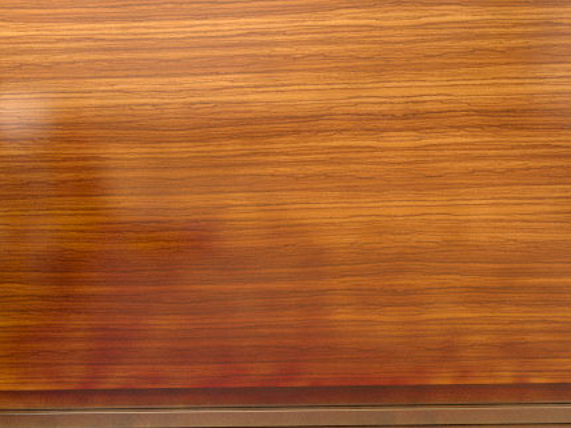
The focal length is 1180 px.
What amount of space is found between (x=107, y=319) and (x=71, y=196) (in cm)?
25

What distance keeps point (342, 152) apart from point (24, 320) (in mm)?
692

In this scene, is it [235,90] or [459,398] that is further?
[459,398]

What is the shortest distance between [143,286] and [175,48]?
0.46 m

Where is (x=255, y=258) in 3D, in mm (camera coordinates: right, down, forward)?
(-58, 83, 2244)

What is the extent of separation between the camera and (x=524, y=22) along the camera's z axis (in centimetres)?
216

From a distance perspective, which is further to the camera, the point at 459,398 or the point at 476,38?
the point at 459,398

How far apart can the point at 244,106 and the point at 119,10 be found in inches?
11.5

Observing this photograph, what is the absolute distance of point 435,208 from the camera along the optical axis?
2.23 meters

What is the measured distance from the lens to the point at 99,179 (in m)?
2.21

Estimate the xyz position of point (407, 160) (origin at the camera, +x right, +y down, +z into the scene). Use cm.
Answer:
(23, -10, 221)

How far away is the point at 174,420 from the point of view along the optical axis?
2317 millimetres

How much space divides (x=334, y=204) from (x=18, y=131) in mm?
611

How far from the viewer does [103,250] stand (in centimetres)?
224

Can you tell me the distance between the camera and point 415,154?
221cm

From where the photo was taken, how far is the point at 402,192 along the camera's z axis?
2223mm

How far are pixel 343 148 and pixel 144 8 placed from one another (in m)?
0.45

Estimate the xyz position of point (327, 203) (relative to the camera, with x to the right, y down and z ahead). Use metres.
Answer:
(0.08, -0.02, 2.23)

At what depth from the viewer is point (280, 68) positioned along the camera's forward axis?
7.13 ft

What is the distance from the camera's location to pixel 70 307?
2.26m
